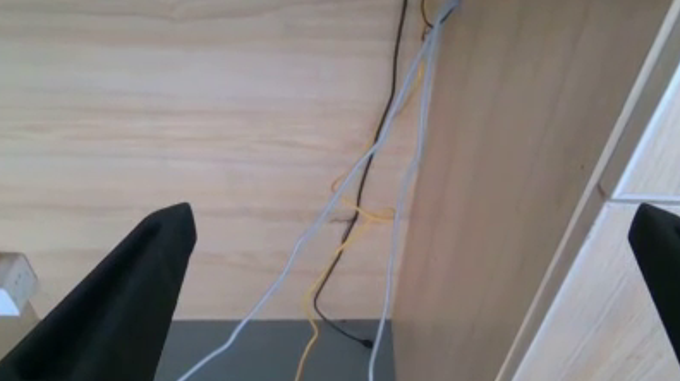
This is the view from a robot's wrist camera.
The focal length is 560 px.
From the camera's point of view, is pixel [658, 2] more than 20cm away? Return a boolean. True
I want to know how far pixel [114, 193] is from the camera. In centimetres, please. About 97.0cm
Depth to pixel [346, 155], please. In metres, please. About 0.907m
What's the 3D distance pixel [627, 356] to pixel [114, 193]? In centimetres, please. About 82.0cm
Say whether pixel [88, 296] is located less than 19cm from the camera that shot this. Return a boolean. True
